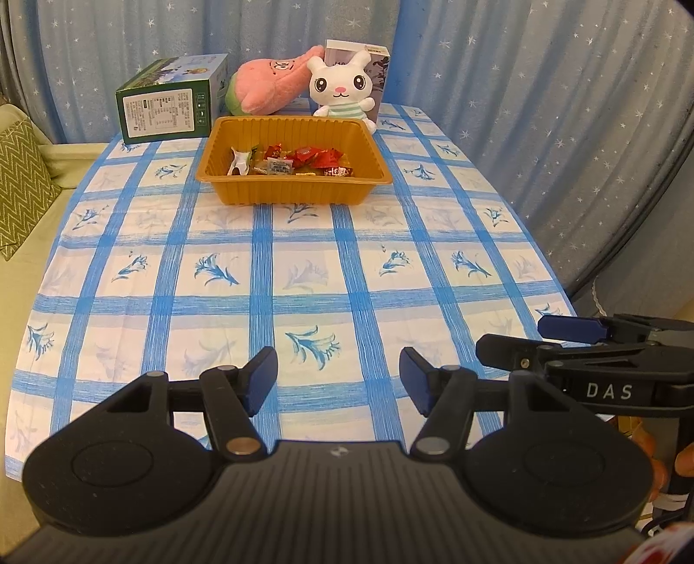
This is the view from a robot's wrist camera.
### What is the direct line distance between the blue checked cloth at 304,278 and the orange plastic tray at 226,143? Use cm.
30.9

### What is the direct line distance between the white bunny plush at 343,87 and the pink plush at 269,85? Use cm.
16.0

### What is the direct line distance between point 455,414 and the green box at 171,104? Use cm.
66.6

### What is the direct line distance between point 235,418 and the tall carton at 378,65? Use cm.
69.5

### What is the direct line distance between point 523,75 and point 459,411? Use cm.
96.7

